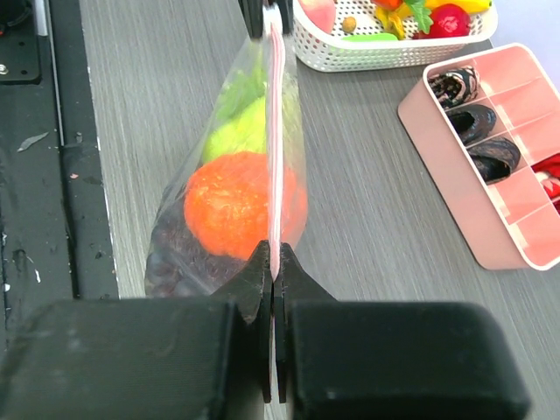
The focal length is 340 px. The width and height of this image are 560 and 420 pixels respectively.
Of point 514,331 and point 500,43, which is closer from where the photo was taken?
point 514,331

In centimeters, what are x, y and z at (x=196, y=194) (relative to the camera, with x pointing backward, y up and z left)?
(-21.2, 0.9, 5.3)

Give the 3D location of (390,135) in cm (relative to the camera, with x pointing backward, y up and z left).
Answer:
(-52.3, 11.4, -16.7)

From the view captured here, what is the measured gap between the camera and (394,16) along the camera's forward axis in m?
0.523

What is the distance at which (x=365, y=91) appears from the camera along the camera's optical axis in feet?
1.753

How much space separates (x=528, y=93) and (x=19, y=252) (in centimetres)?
74.9

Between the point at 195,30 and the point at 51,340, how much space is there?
53.5 centimetres

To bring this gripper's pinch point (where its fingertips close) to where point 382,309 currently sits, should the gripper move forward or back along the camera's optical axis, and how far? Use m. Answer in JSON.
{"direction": "back", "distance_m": 0.115}

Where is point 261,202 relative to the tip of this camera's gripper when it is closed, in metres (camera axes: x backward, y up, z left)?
(-0.057, 0.022, 0.009)

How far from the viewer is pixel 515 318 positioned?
0.490 meters

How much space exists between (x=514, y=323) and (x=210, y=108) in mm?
522

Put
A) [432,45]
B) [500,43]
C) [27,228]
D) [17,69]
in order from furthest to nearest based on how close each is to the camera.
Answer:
[500,43], [432,45], [17,69], [27,228]

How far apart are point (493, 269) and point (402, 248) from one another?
13.6 cm

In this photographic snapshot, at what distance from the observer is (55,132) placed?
1.297ft

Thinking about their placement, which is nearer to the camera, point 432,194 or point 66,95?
point 66,95

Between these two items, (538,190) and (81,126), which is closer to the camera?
(81,126)

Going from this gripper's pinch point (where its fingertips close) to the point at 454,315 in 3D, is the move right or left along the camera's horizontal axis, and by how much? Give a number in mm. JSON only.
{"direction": "right", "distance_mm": 20}

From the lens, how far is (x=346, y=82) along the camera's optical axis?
52.9cm

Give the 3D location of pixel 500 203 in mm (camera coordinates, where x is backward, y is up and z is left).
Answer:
(-534, 10, -345)

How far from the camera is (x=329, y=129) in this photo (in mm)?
496

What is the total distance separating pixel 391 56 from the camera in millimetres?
498

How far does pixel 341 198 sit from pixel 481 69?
0.329 m

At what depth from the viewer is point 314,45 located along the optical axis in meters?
0.453

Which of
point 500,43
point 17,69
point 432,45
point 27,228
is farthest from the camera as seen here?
point 500,43

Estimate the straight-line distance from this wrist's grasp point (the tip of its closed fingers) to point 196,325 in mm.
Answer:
116

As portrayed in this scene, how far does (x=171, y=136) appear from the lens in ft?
1.414

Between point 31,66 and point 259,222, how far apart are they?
1.281ft
